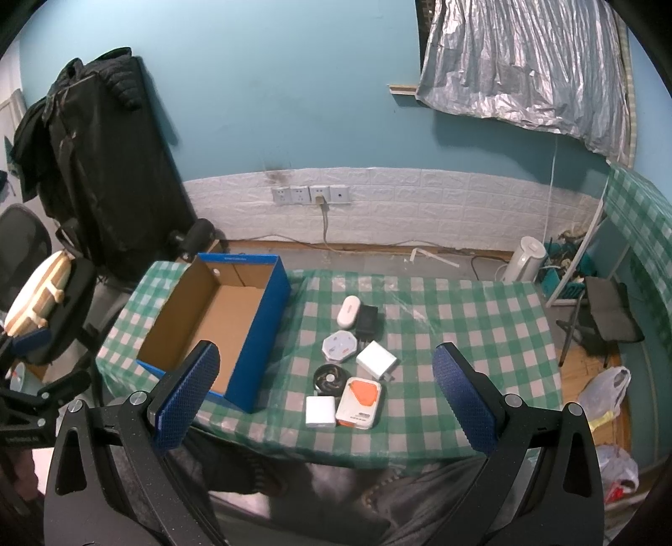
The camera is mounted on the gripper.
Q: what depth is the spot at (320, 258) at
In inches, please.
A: 49.6 inches
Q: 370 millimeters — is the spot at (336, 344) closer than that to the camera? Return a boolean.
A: False
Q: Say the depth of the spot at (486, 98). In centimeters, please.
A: 58.4 centimeters
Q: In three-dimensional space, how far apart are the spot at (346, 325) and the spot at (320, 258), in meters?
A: 0.765 meters
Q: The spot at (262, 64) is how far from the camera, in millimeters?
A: 694 millimeters
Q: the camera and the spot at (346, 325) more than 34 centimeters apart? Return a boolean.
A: True
